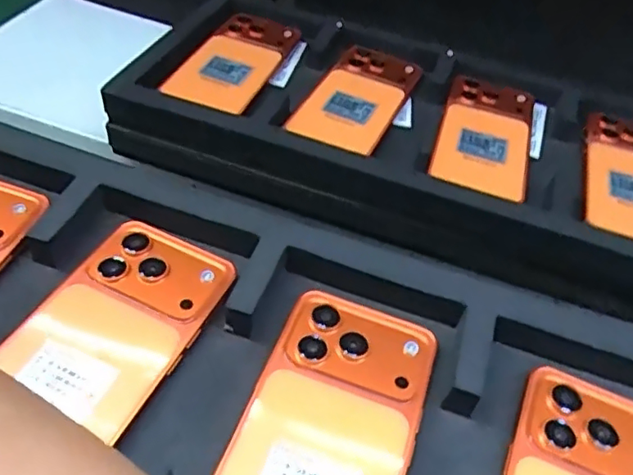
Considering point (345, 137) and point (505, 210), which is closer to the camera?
point (505, 210)

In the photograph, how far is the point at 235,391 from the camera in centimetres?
28.3

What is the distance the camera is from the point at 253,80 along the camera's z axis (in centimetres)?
51.4

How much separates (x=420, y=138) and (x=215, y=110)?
16.9 cm

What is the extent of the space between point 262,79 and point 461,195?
0.208 metres

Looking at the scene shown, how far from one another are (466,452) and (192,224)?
0.186 metres

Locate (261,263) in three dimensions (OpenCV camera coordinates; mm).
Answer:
(-29, 13, 307)

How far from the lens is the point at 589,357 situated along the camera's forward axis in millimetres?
305

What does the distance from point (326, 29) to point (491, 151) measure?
0.202 meters

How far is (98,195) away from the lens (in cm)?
32.8

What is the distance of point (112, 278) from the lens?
1.005 feet

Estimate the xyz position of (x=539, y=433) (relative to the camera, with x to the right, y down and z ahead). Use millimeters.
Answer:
(104, 92, 279)

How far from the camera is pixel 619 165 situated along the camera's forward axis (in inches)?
19.43

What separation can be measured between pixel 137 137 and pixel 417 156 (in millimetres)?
226

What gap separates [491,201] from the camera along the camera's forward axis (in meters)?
0.434

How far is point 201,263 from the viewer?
0.318 metres

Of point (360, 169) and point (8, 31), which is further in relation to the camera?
point (8, 31)

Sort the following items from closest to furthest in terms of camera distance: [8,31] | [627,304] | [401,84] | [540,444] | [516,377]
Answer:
[540,444] → [516,377] → [627,304] → [401,84] → [8,31]

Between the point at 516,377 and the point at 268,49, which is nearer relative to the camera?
the point at 516,377

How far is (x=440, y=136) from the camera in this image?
0.492 meters

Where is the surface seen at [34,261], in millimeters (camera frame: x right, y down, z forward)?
(-155, 13, 321)

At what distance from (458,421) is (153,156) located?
12.63 inches

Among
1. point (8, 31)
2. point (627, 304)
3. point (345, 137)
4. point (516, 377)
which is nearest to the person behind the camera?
point (516, 377)
